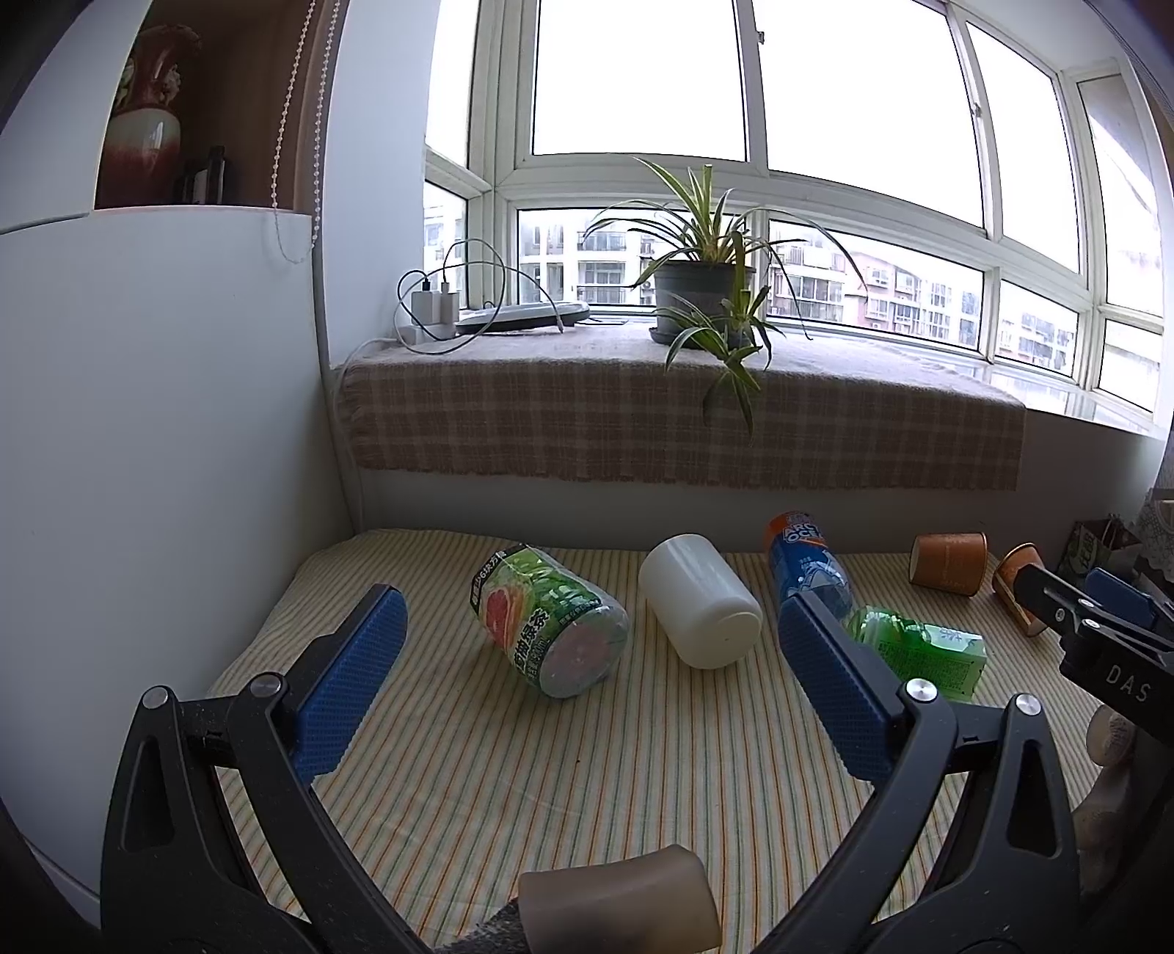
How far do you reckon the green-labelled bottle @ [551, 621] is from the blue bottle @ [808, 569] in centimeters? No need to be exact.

21

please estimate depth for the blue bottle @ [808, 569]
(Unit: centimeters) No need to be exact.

33

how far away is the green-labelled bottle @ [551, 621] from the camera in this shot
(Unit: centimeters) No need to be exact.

26

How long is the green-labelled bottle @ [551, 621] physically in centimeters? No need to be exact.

12

